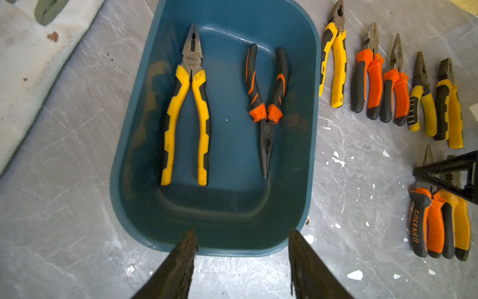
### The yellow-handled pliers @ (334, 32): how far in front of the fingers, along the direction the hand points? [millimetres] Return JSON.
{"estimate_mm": 245}

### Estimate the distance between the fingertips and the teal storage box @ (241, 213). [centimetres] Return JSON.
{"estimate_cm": 10.4}

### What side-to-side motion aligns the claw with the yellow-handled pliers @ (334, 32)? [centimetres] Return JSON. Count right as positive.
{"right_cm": 14.8}

